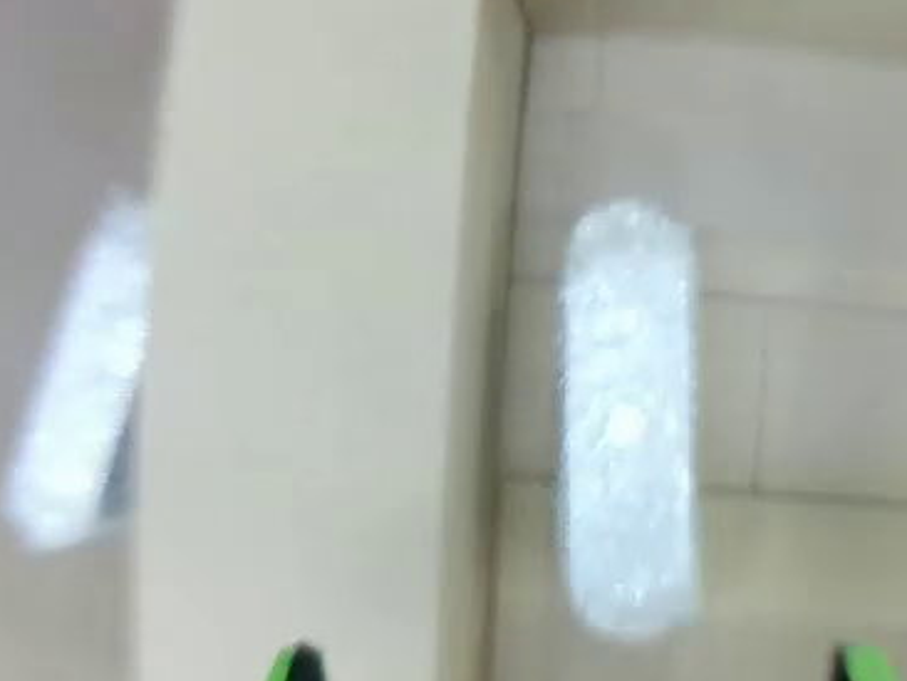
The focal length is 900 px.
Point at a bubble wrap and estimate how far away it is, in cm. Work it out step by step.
Position in the image: (625, 295)
Edges: (628, 201), (628, 640)
Size in the image = 640 - 201 = 439 px
Actual size ≈ 17.0 cm
Depth = focal length * actual size / size in the image = 900 * 17.0 / 439 = 34.9 cm
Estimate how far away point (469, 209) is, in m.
0.33
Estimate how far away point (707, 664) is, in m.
0.42
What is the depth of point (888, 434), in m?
0.40
